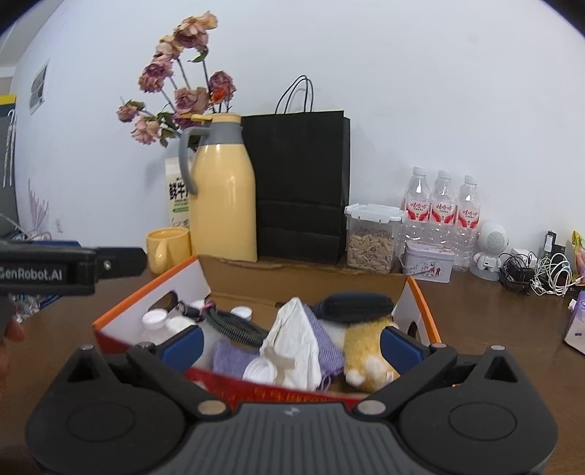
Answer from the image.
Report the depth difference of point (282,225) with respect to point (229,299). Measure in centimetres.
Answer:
Point (282,225) is farther by 18.0 centimeters.
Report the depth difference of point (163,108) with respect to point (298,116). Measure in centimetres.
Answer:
Point (163,108) is farther by 20.0 centimeters.
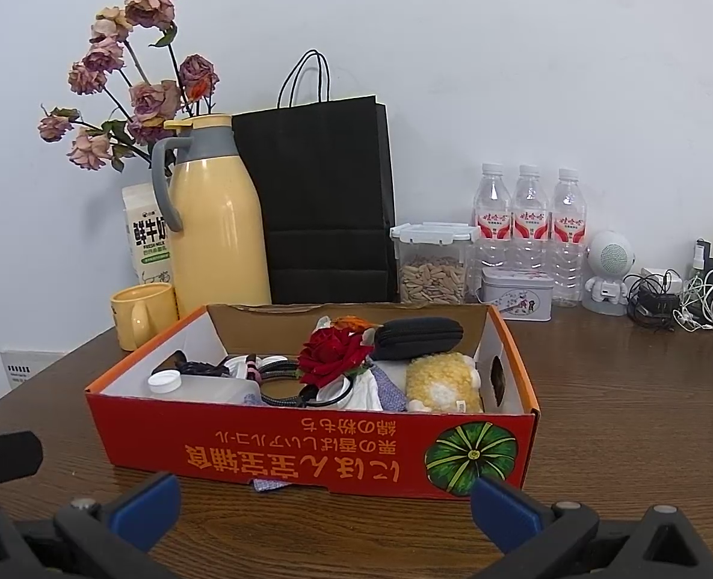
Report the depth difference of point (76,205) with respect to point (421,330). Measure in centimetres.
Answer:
Point (76,205) is farther by 54.2 centimeters.
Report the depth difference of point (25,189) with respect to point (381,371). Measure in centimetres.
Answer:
Point (25,189) is farther by 57.2 centimeters.
